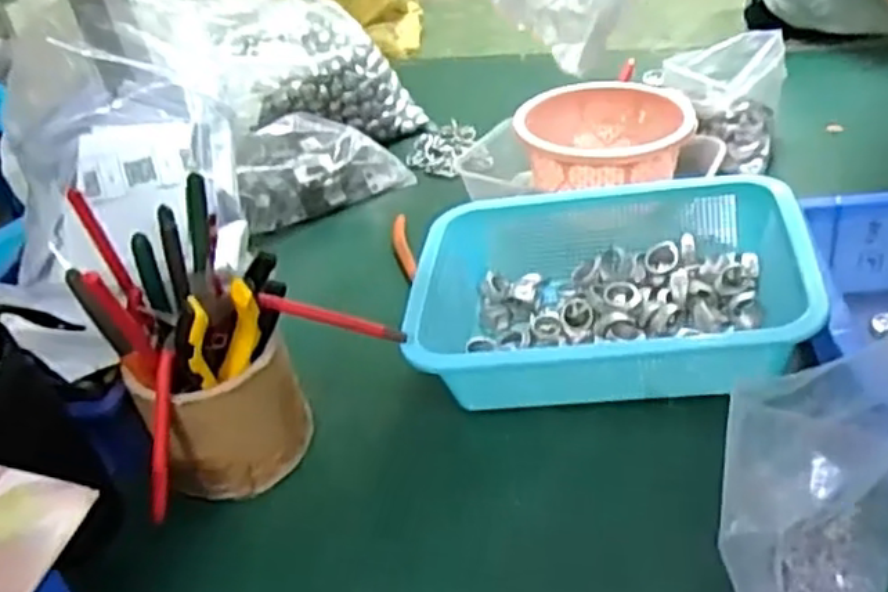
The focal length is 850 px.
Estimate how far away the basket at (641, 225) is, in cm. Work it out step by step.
Endpoints: (402, 318), (824, 284)
True size ≈ 30.7 cm
Size in pixels = √((824 - 402)² + (318 - 284)²) = 423 px
Distance from the camera = focal length × true size / size in pixels = 850 × 30.7 / 423 = 61.7 cm
